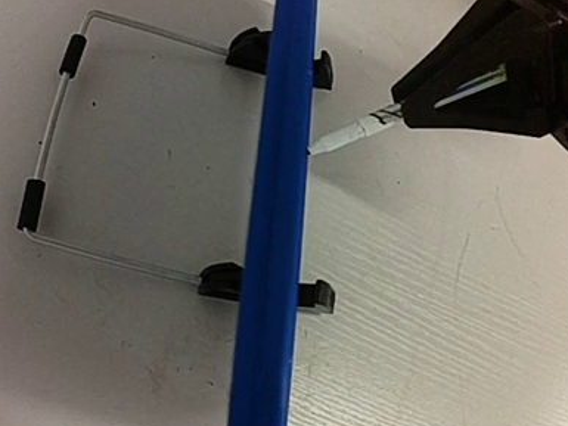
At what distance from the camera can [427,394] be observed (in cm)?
28.8

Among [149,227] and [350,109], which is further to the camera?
[350,109]

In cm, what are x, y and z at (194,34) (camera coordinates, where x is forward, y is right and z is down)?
(32.8, -6.2, -12.3)

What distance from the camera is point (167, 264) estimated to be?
10.50 inches

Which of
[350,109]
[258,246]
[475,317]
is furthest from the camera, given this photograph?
[350,109]

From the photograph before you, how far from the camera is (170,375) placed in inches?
9.67

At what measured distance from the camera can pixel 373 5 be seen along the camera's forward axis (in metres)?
0.40

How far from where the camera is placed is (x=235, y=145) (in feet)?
1.01

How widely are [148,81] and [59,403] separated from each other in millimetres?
198

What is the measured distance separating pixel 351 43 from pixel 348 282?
191 mm

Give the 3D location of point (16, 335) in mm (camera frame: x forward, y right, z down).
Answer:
(225, -135, 63)

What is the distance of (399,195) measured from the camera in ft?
1.10

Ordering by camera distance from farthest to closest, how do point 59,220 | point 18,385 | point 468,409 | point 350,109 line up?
point 350,109 > point 468,409 > point 59,220 > point 18,385

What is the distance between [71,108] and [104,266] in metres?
0.10

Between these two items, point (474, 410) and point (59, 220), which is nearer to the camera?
point (59, 220)

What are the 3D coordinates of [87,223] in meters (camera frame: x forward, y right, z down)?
(0.259, -0.107, 0.006)

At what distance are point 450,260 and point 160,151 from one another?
8.03 inches

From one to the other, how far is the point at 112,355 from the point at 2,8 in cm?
24.3

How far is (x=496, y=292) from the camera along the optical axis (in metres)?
0.33

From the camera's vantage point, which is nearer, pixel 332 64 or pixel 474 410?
pixel 474 410

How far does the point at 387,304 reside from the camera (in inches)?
11.88

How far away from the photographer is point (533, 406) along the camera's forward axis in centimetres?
31.1

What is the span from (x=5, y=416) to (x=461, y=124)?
0.27 metres
